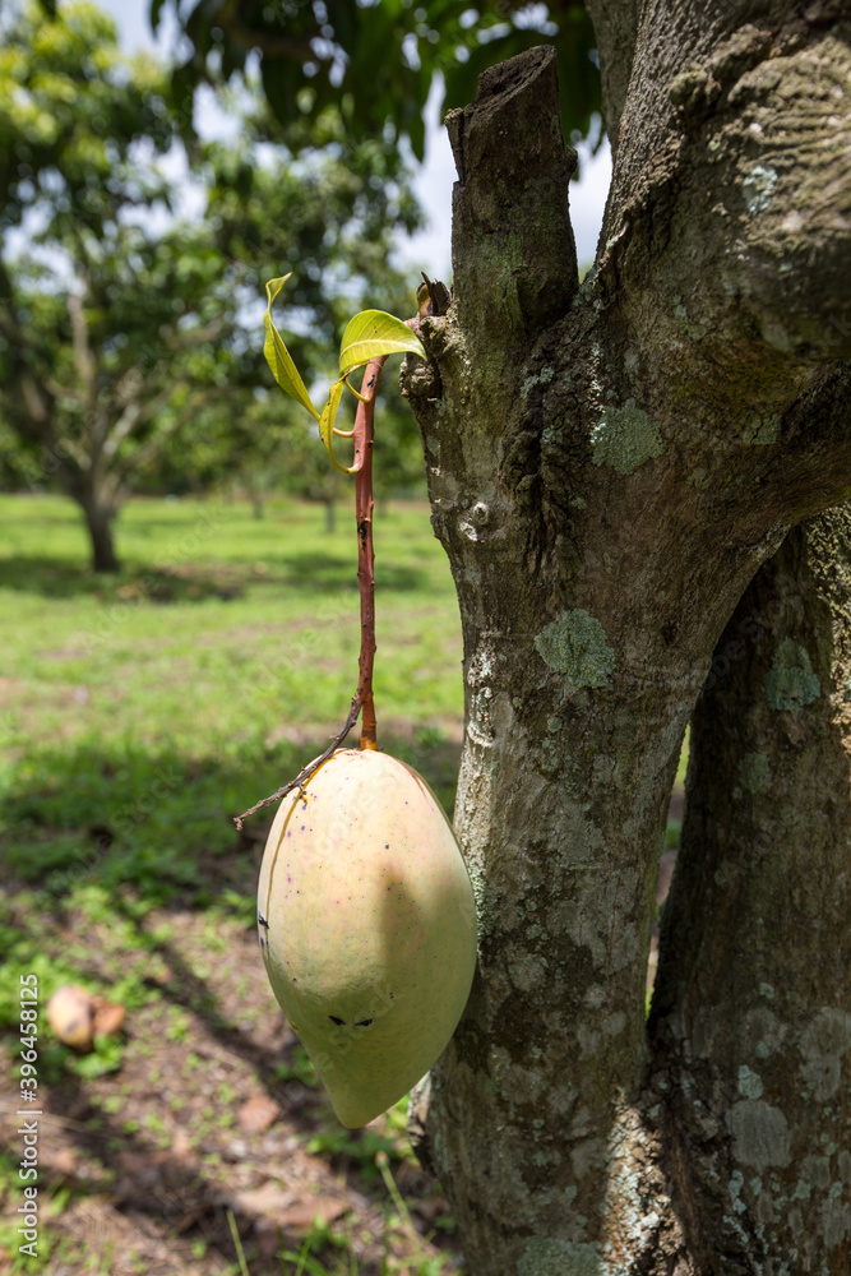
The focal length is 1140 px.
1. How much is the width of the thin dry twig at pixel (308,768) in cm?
Maybe 0.3 cm.
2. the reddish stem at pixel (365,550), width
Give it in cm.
Looks like 0.6 cm.
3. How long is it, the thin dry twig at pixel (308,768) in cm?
6.5 cm.
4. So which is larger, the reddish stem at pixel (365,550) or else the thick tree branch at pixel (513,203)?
bigger is the reddish stem
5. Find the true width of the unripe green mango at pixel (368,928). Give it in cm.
It measures about 7.9 cm.
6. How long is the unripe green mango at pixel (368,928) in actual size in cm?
Looks like 13.4 cm.
